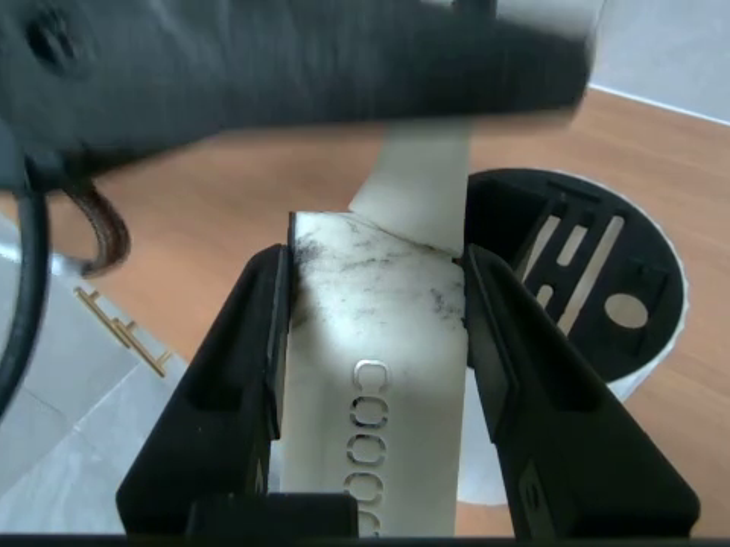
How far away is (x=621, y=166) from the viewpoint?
0.595m

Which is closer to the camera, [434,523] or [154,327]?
[434,523]

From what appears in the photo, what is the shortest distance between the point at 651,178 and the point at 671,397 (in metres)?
0.272

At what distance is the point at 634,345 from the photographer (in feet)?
0.747

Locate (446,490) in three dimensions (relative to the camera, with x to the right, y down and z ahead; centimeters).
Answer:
(1.9, 5.1, 11.8)

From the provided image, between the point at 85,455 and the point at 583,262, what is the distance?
4.330 ft

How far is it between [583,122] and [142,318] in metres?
0.586

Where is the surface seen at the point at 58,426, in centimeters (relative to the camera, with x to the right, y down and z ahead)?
(-74.8, 37.4, 116.1)

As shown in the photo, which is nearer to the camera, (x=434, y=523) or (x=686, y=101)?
(x=434, y=523)

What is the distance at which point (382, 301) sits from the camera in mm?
116

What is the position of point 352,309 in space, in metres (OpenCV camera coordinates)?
(-0.003, 0.008, 0.115)

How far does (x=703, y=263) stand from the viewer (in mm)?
501

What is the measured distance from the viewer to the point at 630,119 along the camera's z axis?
0.646 meters

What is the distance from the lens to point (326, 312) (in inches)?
4.51

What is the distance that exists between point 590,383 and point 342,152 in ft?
1.964

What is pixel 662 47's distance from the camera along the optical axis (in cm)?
61.1

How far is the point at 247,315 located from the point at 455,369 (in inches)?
1.97

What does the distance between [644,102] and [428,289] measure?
69.1 cm

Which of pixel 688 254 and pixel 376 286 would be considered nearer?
pixel 376 286

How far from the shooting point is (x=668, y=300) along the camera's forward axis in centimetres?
23.4

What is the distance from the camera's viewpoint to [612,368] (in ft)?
0.735
